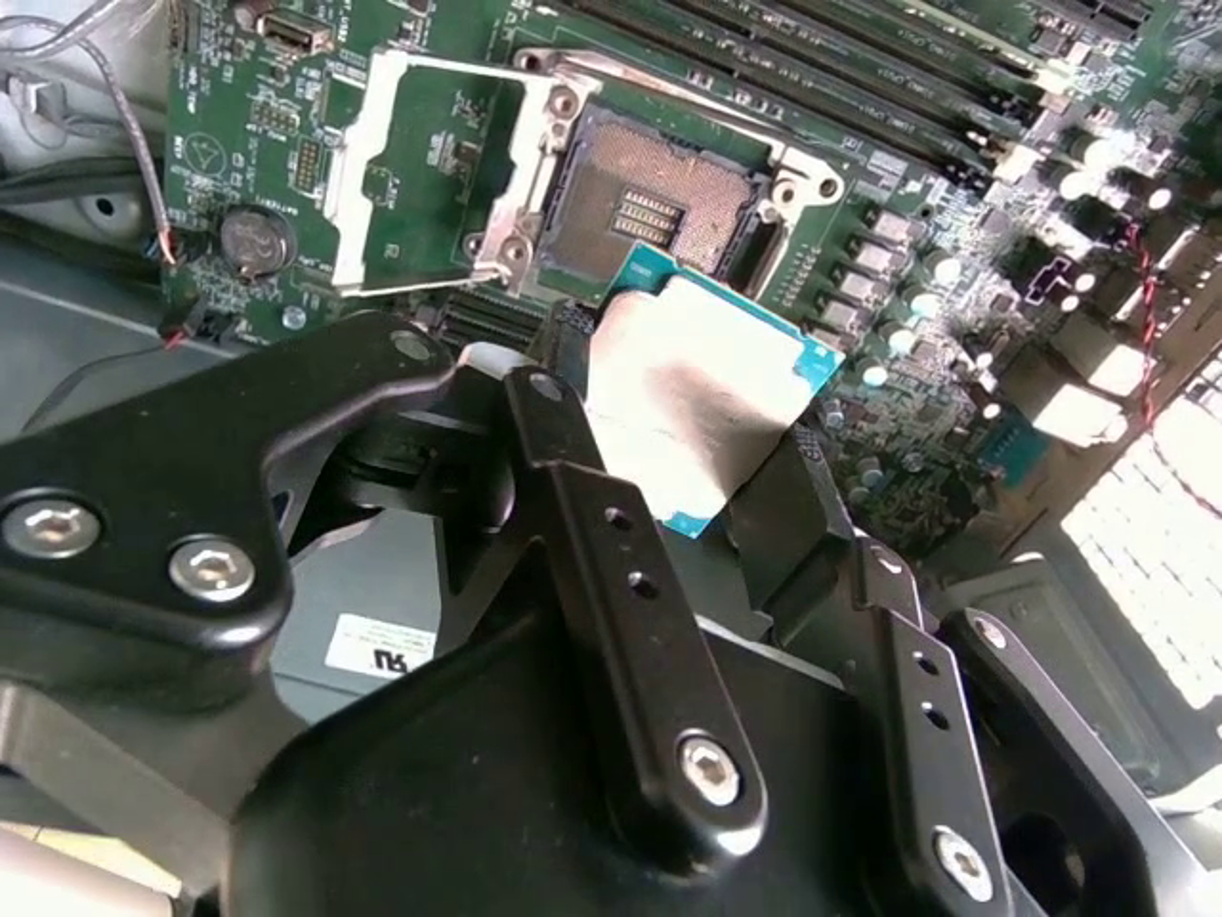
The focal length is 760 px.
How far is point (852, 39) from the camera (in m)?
0.201
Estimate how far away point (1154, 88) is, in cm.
21.0
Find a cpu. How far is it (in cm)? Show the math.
Position in the image: (697, 392)
Edges: (599, 324), (769, 451)
Apparent span = sqrt((769 - 599)^2 + (451 - 324)^2) = 212 px
Physical span ≈ 4.3 cm
Distance = focal length * physical span / apparent span = 760 * 4.3 / 212 = 15.4 cm
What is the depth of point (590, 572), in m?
0.079
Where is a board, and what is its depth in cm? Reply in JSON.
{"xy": [231, 98], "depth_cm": 21.6}
